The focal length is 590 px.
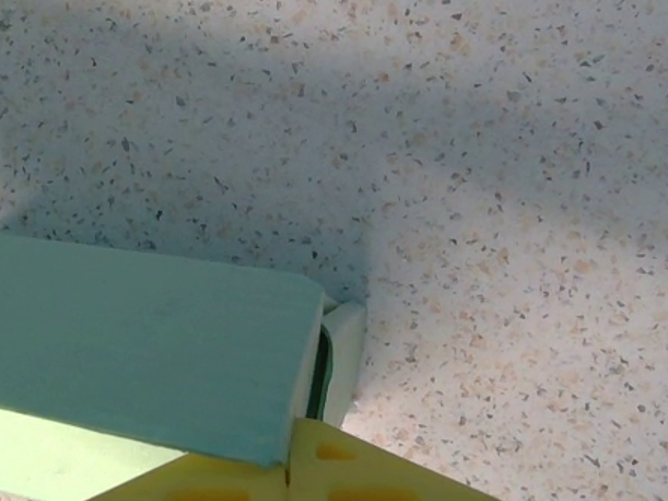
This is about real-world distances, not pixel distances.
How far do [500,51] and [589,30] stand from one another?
0.090 ft

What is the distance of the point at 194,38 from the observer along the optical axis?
20.9 cm

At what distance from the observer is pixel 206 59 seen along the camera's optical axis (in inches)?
8.20

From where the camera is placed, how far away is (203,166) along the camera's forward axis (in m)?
0.21

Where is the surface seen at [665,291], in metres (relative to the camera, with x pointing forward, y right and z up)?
(0.194, 0.103, -0.013)

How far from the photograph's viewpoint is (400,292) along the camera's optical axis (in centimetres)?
20.4

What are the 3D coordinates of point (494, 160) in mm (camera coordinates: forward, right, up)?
(198, 52, 30)

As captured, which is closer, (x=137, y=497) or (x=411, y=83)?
(x=137, y=497)

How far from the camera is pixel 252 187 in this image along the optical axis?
0.684 feet

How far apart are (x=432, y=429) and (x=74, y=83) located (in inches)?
7.16

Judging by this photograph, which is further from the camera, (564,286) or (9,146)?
(9,146)

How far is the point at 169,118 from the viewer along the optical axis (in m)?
0.21

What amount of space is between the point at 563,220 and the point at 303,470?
0.15 metres

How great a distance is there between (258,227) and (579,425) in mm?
125

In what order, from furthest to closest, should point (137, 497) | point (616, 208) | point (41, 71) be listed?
point (41, 71), point (616, 208), point (137, 497)

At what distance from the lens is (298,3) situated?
0.20m

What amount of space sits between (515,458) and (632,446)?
0.04 metres

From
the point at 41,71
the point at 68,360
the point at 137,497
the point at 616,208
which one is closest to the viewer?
the point at 137,497

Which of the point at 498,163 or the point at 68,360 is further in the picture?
the point at 498,163

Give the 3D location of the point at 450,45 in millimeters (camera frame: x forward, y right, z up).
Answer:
(198, 38, 68)

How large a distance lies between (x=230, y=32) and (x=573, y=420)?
0.18m

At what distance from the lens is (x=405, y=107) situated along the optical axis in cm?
20.1

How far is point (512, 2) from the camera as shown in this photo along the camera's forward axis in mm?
195
